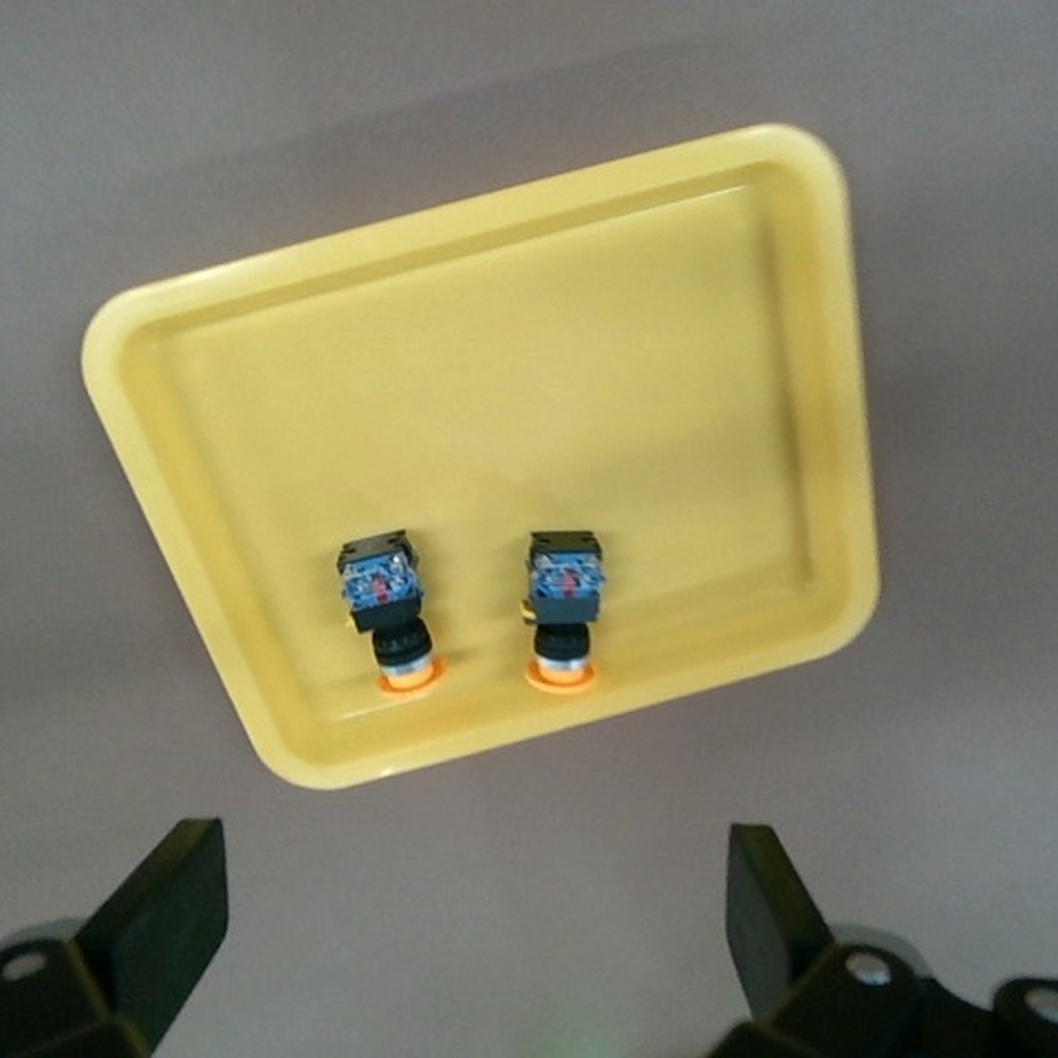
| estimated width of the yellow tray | 34.0 centimetres |
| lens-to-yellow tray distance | 40.9 centimetres |
